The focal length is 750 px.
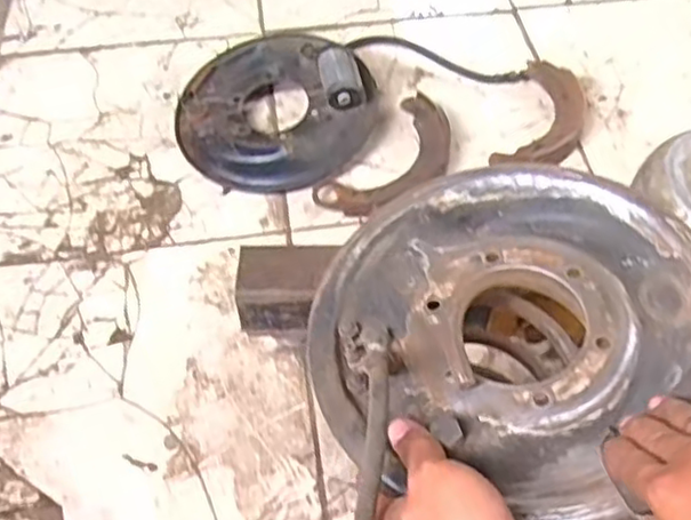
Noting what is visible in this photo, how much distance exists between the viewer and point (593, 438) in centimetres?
45.6

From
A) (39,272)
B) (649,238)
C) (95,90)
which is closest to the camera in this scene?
(649,238)

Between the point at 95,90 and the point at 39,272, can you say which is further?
the point at 95,90

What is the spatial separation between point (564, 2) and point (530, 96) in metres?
0.24

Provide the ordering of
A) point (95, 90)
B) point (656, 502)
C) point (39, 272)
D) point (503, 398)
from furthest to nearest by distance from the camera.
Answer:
point (95, 90) → point (39, 272) → point (503, 398) → point (656, 502)

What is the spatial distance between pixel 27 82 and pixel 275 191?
16.26 inches

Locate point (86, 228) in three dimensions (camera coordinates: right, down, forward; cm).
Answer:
(-32.1, -4.0, 93.3)

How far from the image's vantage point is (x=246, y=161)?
3.132ft

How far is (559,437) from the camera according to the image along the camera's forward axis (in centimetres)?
45.6

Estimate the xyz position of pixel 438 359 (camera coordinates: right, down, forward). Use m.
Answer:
(0.061, 0.065, 0.494)

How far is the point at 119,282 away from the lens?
0.88 meters

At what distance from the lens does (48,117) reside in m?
1.04

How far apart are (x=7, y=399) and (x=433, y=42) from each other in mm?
762

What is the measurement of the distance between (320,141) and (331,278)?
0.46 meters

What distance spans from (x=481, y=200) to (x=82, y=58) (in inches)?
30.39

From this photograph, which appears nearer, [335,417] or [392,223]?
[335,417]

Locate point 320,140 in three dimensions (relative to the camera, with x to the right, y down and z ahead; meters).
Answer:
(-0.032, -0.153, 0.960)

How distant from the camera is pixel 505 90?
42.00 inches

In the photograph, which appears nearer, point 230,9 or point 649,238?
point 649,238

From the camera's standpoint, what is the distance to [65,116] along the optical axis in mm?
1040

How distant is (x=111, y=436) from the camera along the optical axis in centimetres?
76.8

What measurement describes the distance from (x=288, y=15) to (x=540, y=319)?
2.559ft

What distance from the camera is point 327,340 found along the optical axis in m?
0.51
